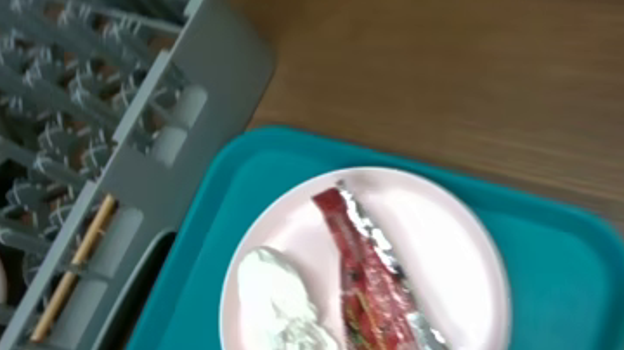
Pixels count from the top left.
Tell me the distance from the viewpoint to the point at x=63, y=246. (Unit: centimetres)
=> 34.3 cm.
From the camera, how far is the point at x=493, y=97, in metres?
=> 0.399 m.
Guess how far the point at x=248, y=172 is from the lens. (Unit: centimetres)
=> 43.7 cm.
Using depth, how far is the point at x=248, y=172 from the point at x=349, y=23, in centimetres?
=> 14.7 cm.
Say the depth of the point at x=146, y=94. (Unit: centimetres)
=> 36.6 cm.
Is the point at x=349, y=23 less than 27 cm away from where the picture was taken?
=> No.
